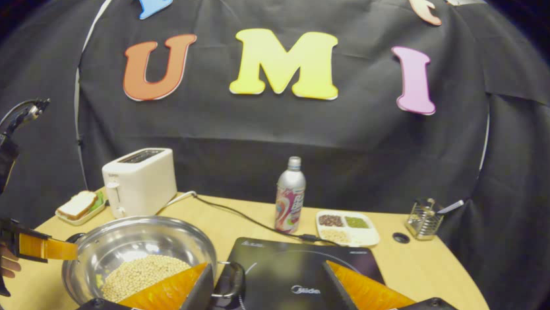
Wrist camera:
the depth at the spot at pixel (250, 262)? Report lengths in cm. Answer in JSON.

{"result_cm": 32.0}

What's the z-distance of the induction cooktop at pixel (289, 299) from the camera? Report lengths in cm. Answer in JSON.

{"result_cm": 23.4}

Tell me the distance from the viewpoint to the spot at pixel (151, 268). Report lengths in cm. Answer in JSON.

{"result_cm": 27.3}

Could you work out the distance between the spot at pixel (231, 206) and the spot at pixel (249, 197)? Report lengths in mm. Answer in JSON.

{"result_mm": 175}

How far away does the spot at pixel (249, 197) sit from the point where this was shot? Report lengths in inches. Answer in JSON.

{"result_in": 30.6}

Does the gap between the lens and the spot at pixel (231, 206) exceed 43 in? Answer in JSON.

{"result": false}

